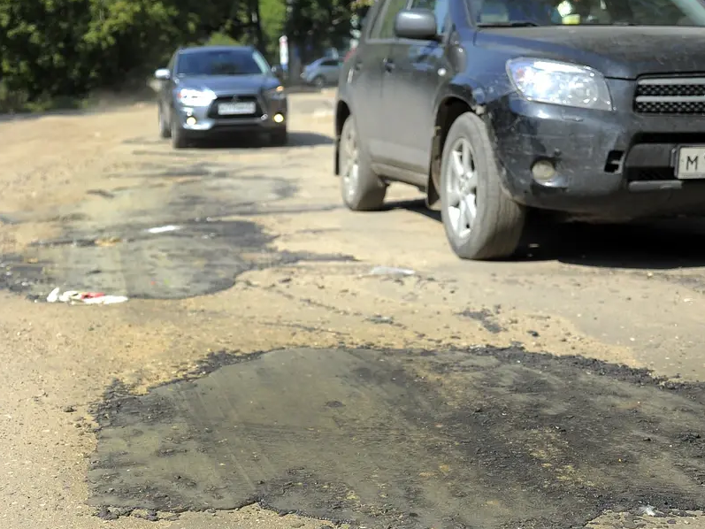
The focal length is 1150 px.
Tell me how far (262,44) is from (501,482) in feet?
186

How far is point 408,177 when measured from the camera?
7943mm

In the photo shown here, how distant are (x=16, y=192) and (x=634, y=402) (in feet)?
29.3

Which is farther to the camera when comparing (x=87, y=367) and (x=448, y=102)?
(x=448, y=102)

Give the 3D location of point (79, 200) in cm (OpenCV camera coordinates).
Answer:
(-253, -59, 1080)

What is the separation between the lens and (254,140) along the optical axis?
1848cm

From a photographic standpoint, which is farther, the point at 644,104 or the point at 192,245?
the point at 192,245

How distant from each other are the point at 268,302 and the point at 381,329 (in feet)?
2.82

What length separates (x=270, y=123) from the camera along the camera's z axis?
56.3 feet

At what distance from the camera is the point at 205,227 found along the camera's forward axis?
28.2 ft

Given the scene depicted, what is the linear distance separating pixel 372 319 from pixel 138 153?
11976mm

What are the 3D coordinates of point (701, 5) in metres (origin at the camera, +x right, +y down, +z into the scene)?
(2.28, -1.69, 7.41)

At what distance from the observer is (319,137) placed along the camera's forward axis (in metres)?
19.5

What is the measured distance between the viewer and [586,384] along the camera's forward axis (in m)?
4.21

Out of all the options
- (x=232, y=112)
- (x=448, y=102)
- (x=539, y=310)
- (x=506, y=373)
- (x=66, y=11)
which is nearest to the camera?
(x=506, y=373)

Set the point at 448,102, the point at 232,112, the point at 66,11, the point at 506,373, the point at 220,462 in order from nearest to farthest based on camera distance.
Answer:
1. the point at 220,462
2. the point at 506,373
3. the point at 448,102
4. the point at 232,112
5. the point at 66,11

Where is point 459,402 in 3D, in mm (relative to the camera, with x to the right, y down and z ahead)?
(376, 487, 4029)

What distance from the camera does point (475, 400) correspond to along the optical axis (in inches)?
160

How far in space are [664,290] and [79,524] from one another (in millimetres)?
3600

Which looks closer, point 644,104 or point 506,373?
point 506,373

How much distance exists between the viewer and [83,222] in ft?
30.1

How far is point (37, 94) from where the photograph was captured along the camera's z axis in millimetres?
41898

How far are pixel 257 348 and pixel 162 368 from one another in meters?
0.44
